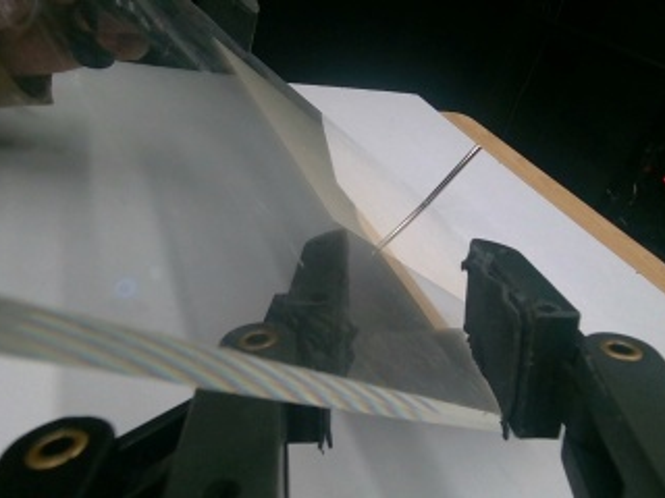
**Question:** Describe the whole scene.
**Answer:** A dark two-jawed gripper reaches over a white surface with a light wooden edge, and a thin metal rod lies near that edge. A transparent sheet with a striped, faintly rainbow-coloured edge slants across the view, and part of a hand shows at the top left. The background beyond the surface is very dark.

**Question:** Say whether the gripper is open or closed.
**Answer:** Open, with a gap between the jaws.

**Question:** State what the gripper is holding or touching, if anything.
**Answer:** A transparent sheet extends between the jaws, but it isn't clear that they are gripping it.

**Question:** Distance between the pin at (418, 210) and the spot at pixel (61, 376) please
A rough figure will do. Use a full sentence.
**Answer:** The direct distance between the pin at (418, 210) and the spot at pixel (61, 376) works out to 28 cm.

